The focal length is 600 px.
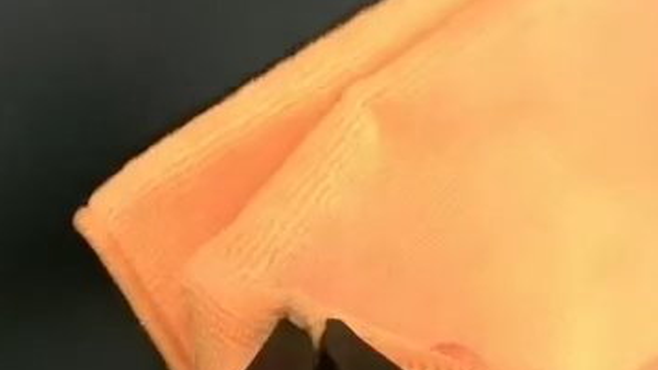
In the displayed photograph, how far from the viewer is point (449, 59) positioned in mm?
165

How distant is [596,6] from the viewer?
18.2 centimetres

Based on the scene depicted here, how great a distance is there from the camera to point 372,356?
0.09m

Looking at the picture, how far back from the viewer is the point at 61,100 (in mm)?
142

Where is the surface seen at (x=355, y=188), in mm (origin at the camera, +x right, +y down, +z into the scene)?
(6, 1, 155)

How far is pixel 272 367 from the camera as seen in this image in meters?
0.08

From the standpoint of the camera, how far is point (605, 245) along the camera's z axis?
0.19 meters

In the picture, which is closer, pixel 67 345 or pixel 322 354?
pixel 322 354

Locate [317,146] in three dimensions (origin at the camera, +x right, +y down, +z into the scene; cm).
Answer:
(-0.3, -0.9, 15.0)

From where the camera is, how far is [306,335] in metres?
0.10

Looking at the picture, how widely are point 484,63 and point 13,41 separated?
0.12 m

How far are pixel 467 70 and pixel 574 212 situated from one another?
0.06 m

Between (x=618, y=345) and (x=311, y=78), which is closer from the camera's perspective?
(x=311, y=78)

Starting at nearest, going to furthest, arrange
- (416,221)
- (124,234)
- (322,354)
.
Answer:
(322,354) < (124,234) < (416,221)

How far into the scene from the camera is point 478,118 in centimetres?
17.0

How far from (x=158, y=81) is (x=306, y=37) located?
0.137ft

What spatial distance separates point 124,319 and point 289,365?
0.09 metres

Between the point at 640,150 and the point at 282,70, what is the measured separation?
11.4cm

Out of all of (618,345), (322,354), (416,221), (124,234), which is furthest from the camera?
(618,345)

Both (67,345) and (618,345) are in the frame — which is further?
(618,345)

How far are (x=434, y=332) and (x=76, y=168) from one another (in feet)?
0.35

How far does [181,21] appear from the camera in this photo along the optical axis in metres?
0.15

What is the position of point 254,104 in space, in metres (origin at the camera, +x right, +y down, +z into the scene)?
(-0.019, -0.020, 0.154)
